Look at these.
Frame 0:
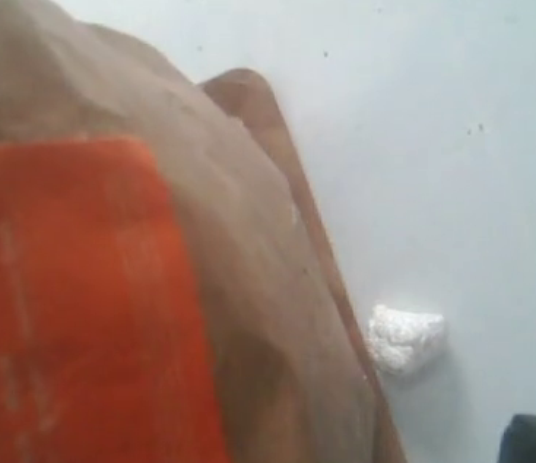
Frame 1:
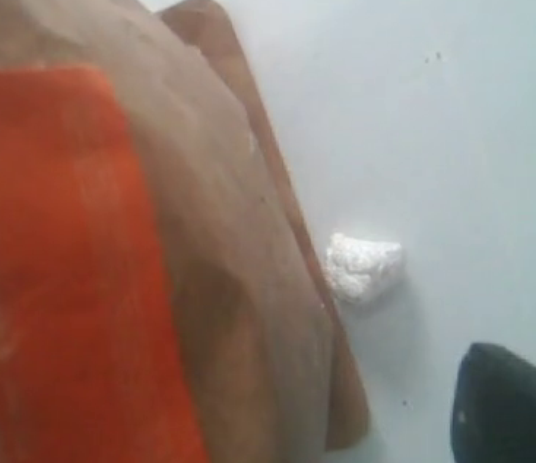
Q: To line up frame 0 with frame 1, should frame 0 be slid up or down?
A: up
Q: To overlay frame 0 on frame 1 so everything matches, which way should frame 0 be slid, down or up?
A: up
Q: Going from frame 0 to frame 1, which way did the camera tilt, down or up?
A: down
